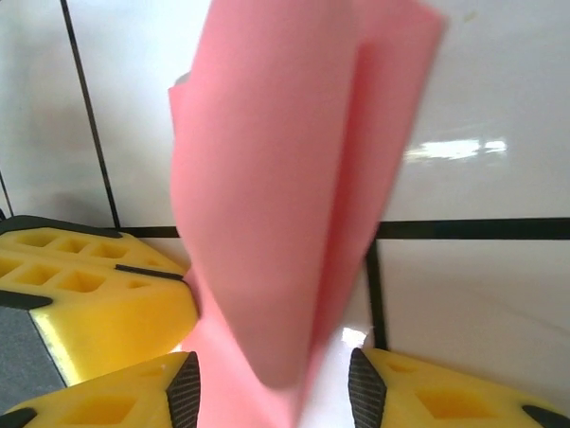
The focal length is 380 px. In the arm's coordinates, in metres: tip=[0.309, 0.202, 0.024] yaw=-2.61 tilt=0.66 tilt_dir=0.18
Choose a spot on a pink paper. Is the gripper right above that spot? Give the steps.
Pink paper: at (293, 111)
Going straight down, the gripper lands at: (293, 353)
Error right in the picture ≈ 0.004 m
Error up in the picture ≈ 0.062 m
Picture right, in the arm's axes = (cos(yaw), sin(yaw)) = (cos(-2.61), sin(-2.61)) = (-0.862, -0.507)
Picture up, in the arm's axes = (-sin(yaw), cos(yaw)) = (0.507, -0.862)
Move = error right * picture right + error up * picture up = 0.004 * (-0.862, -0.507) + 0.062 * (0.507, -0.862) = (0.028, -0.055) m
Goal = tip + move = (0.309, 0.202) + (0.028, -0.055) = (0.337, 0.147) m
Distance to move = sqrt(0.028^2 + (-0.055)^2) = 0.062 m
Lined up (within 0.02 m)? 0.062 >= 0.02, so no
